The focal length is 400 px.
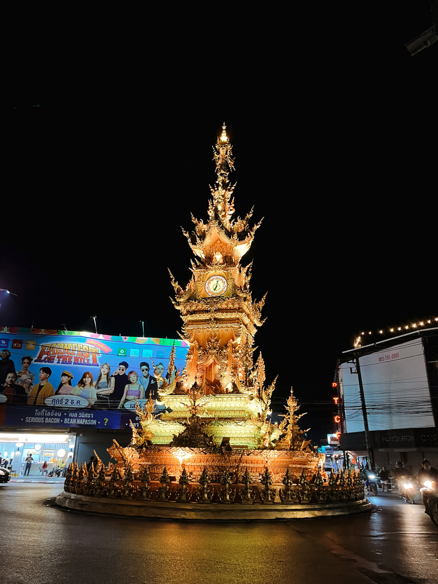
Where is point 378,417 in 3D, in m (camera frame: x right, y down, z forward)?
(15.16, 11.90, 37.72)

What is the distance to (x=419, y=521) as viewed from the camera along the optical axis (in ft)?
37.1

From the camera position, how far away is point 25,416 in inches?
1454

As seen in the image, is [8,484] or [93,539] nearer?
[93,539]

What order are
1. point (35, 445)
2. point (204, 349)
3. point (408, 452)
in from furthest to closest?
point (35, 445), point (408, 452), point (204, 349)

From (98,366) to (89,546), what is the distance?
3860cm

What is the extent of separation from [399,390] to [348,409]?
963 centimetres

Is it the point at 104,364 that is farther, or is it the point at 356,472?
the point at 104,364

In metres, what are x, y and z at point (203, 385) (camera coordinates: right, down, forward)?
(-0.68, 3.96, 16.88)

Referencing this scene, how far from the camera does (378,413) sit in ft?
123

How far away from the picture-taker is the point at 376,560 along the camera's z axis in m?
6.41

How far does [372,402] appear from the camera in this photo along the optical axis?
39.2m

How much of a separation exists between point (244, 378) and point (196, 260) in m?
6.82

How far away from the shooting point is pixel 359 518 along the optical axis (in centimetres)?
1159

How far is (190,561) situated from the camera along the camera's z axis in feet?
19.8

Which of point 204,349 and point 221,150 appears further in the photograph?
point 221,150

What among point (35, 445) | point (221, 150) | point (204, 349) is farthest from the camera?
point (35, 445)

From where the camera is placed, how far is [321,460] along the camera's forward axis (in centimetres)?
1572

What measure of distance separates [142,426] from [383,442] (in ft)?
88.0

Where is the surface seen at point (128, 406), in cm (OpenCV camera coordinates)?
(-972, 1235, 4291)

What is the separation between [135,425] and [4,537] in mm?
33091

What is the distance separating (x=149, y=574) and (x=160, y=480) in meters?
6.06

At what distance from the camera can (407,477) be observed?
19.2 meters
